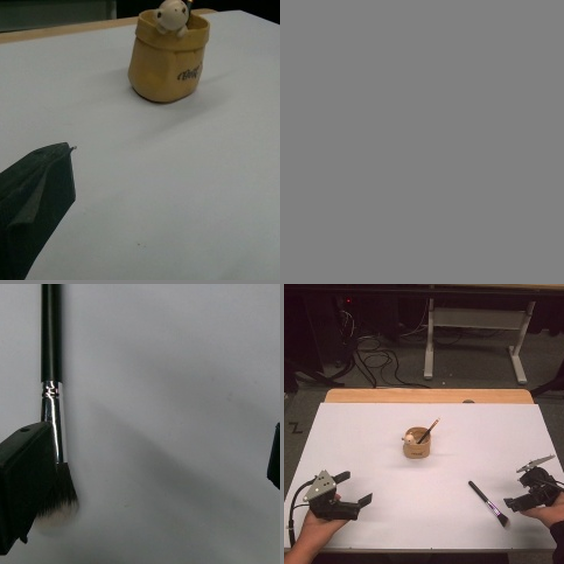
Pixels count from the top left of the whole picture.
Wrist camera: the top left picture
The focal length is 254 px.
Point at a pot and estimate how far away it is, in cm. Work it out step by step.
Location: (168, 62)
Opposite edges: (133, 50), (202, 63)
Span in the image = √((202 − 133)² + (63 − 50)²) = 70 px
True span ≈ 7.4 cm
Depth = focal length × true span / span in the image = 254 × 7.4 / 70 = 26.9 cm
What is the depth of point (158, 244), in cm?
15.8
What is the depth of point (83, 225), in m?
0.161
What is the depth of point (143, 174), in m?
0.200
